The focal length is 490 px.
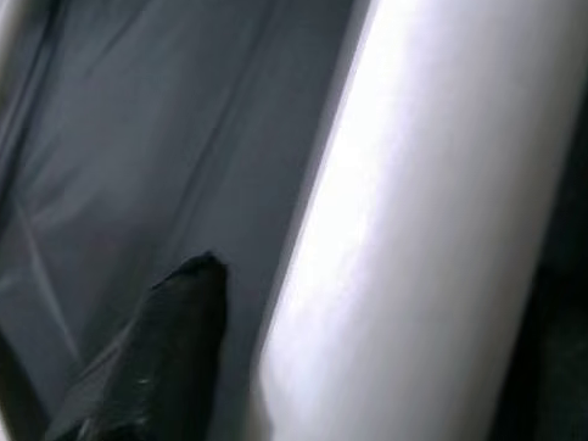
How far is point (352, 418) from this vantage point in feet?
0.219

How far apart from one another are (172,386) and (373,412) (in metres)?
0.028

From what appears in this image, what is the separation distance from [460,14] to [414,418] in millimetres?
60

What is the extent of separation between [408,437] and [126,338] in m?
0.043

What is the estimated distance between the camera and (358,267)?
0.072 meters

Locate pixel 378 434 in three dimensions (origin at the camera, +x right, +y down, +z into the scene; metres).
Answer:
(0.011, 0.029, 0.066)

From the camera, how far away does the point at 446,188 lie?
0.070m

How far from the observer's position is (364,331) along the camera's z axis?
2.72 inches

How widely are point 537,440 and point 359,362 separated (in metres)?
0.030

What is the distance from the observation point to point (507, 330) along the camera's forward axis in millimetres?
72

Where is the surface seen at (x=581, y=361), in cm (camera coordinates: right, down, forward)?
(4.0, 2.0, 6.7)

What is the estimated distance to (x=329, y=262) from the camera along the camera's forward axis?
0.245 ft

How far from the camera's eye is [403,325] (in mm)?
68

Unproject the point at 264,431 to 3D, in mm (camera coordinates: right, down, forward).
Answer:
(-4, 31, 71)

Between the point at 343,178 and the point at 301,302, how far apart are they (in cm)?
2.1

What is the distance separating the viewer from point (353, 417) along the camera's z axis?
67 mm

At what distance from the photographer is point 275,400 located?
71 mm
